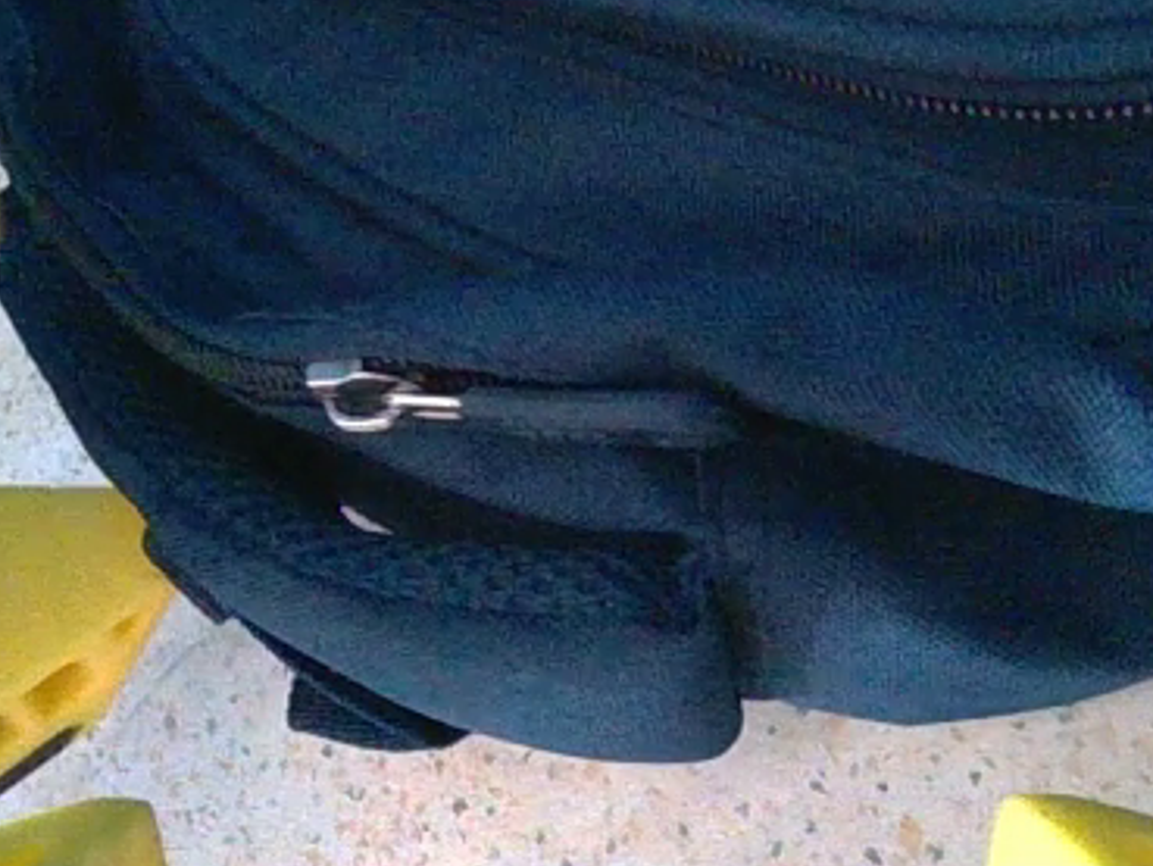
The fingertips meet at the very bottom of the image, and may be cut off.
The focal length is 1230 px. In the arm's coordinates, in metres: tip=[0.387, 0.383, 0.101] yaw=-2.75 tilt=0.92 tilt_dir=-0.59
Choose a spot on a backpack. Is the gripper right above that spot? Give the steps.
Backpack: pixel (838, 176)
Spot straight below the gripper: (961, 802)
Error right in the picture: about 0.015 m (measured in the arm's xy plane; from this camera angle, the point appears left of the landing spot)
Error up in the picture: about 0.062 m
Picture right, in the arm's axes = (cos(yaw), sin(yaw)) = (cos(-2.75), sin(-2.75)) = (-0.924, -0.382)
Picture up, in the arm's axes = (-sin(yaw), cos(yaw)) = (0.382, -0.924)
Move = error right * picture right + error up * picture up = 0.015 * (-0.924, -0.382) + 0.062 * (0.382, -0.924) = (0.010, -0.063) m
Target = tip + move = (0.387, 0.383) + (0.010, -0.063) = (0.397, 0.320) m
Length of the move = sqrt(0.010^2 + (-0.063)^2) = 0.064 m
Lined up (within 0.02 m)? 0.064 >= 0.02, so no
